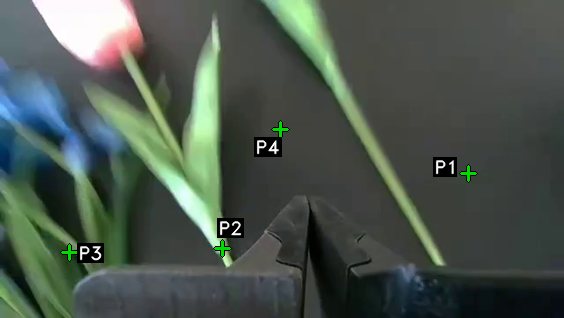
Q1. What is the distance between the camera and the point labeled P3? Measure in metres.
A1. 0.134

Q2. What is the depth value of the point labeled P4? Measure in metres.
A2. 0.156

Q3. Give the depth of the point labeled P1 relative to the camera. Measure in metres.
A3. 0.178

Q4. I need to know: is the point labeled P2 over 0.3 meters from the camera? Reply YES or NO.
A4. NO

